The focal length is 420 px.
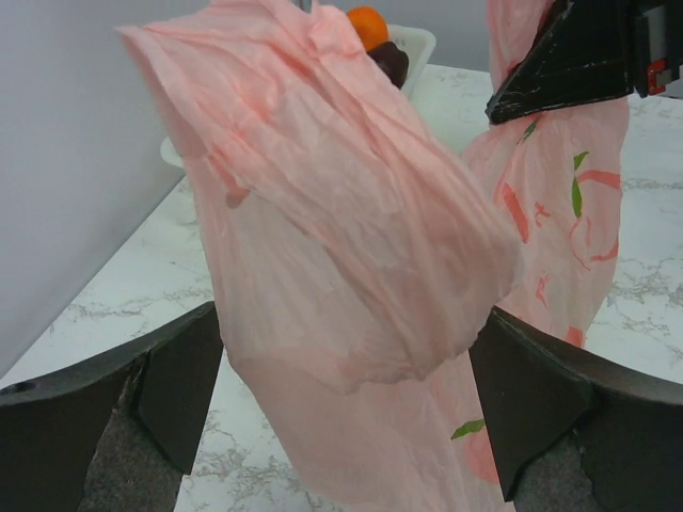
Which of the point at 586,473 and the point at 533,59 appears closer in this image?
the point at 586,473

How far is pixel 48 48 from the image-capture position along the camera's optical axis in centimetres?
44.2

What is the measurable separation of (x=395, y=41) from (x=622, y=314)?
474 millimetres

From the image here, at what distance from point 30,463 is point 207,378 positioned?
0.070 meters

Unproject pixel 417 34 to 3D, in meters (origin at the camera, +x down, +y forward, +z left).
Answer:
(-0.320, 0.596, -0.101)

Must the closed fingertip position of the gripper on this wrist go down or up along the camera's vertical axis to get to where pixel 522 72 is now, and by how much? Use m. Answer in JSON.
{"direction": "up", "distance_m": 0.129}

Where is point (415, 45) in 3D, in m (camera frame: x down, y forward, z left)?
(-0.308, 0.602, -0.098)

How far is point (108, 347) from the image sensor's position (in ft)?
1.578

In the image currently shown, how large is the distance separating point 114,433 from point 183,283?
0.470m

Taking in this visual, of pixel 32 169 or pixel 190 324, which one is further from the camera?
pixel 32 169

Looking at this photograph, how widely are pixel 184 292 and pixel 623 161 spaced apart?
59.2 centimetres

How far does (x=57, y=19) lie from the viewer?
44.1 centimetres

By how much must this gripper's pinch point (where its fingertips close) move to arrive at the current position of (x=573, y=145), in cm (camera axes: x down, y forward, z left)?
(-9.1, 11.8, -14.7)

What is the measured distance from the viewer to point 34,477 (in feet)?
0.204

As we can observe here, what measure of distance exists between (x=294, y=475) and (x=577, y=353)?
0.347 meters

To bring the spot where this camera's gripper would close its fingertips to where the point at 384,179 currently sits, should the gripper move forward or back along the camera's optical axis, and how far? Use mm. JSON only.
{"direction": "back", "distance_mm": 46}

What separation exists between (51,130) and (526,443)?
0.561m

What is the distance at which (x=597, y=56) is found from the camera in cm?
23.0

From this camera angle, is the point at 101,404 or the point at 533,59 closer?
the point at 101,404

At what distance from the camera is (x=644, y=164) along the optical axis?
0.539 m

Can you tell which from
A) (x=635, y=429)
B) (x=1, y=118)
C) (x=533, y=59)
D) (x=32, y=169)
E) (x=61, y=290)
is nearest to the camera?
(x=635, y=429)

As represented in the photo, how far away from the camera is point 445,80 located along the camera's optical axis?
69.9 centimetres

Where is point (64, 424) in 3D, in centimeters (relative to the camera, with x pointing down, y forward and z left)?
(2.6, 6.6, 4.5)

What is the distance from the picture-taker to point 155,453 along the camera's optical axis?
0.315ft

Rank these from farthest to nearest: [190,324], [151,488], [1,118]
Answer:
[1,118] → [190,324] → [151,488]

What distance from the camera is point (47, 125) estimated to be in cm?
46.2

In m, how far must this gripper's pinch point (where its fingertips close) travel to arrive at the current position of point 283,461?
0.298
